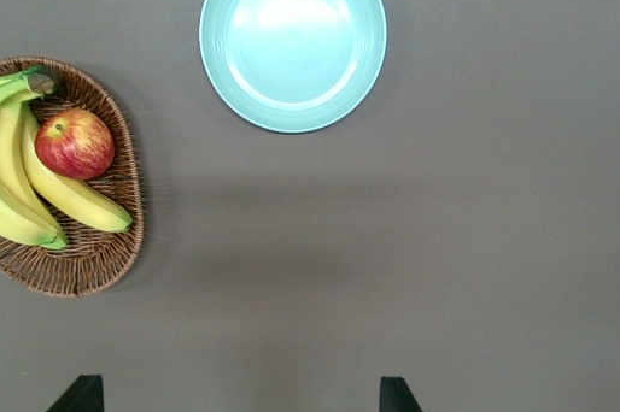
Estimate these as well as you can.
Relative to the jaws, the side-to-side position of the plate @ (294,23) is 0.034 meters right.
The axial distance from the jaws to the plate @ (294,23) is 0.366 meters.
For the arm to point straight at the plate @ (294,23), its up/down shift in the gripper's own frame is 0.235 meters up.
